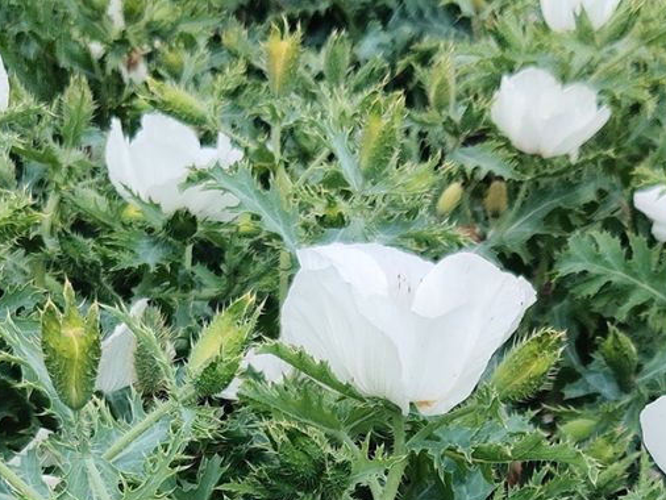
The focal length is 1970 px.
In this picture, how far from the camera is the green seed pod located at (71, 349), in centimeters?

Looks like 54.8 centimetres.

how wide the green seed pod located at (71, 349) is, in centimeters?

Something like 1.7 centimetres.

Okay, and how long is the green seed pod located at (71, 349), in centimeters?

Around 3.5 centimetres long.

